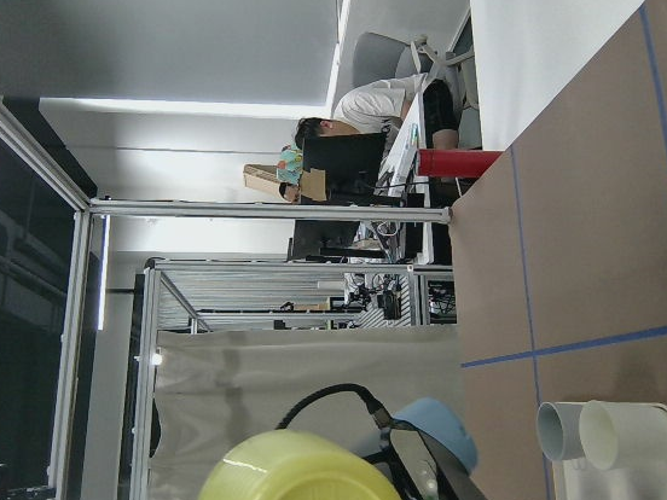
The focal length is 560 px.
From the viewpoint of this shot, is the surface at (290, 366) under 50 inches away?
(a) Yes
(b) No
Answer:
b
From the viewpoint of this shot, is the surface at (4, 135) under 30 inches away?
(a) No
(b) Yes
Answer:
a
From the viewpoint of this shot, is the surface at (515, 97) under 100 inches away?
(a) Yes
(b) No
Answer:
a
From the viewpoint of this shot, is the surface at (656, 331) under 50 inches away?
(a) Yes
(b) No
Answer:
a
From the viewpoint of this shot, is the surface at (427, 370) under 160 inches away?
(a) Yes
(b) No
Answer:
a
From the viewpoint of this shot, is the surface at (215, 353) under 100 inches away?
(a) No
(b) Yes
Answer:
b
